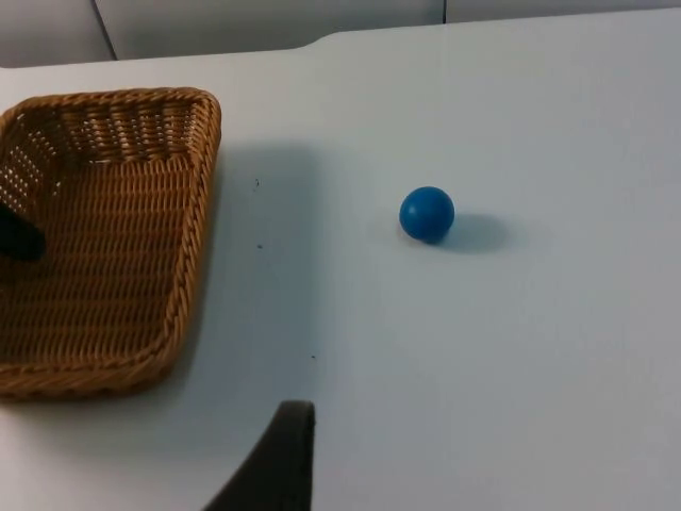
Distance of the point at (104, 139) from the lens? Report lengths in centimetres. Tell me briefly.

The point at (104, 139) lies at roughly 57.2 cm from the camera.

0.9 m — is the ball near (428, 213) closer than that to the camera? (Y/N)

Y.

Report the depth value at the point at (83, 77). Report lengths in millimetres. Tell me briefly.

The estimated depth of the point at (83, 77) from the camera is 693 mm.

